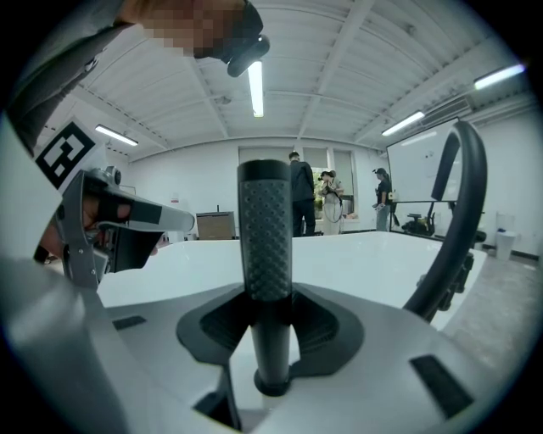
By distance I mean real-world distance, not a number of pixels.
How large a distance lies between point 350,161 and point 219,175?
12.447 ft

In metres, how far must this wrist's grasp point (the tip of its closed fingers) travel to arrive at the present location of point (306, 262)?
0.66

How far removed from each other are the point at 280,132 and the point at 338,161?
1.83 metres

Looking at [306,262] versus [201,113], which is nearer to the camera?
[306,262]

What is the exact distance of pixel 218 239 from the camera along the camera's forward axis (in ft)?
9.04

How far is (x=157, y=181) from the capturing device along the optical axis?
290.9 centimetres

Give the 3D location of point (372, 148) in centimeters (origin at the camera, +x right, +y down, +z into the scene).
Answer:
(313.8, -219.8, 318.4)

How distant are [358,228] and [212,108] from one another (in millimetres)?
4600

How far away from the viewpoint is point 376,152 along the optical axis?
320.1cm

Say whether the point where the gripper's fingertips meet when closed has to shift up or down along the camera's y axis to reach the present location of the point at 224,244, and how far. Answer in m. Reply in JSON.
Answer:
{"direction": "down", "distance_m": 0.091}

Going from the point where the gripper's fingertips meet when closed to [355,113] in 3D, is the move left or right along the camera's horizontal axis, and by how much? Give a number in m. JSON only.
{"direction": "right", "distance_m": 1.832}

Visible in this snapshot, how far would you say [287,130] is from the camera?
294.6cm

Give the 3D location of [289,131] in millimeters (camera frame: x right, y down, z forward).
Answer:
(434, -2239, 2954)

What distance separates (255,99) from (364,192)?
142.11 inches

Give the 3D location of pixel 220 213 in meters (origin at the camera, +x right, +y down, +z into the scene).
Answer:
(-1.156, -0.104, 2.690)

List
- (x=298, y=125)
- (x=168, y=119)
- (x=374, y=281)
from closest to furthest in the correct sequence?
(x=374, y=281) → (x=168, y=119) → (x=298, y=125)

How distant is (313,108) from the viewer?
1.97 meters

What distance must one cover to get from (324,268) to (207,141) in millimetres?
3731

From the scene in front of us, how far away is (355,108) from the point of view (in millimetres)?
1961

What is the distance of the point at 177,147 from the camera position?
2.82 m

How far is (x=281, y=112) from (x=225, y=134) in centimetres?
142.9

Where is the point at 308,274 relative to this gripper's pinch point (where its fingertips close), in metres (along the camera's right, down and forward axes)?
(0.203, 0.259, 0.558)

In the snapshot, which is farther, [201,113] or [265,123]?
[265,123]

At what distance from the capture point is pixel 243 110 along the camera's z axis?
219.4 cm

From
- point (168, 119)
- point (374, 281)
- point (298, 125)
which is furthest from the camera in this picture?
point (298, 125)

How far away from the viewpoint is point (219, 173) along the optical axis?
308.8 centimetres

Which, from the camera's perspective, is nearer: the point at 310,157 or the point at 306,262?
the point at 306,262
